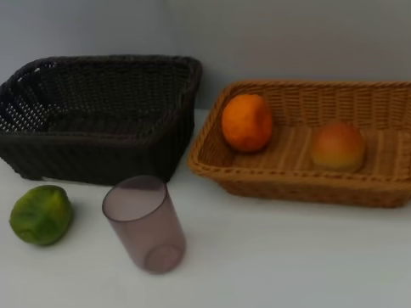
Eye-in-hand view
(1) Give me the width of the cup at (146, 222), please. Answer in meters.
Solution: 0.064 m
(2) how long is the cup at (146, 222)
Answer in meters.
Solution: 0.113 m
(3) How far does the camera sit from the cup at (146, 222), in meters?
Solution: 0.517 m
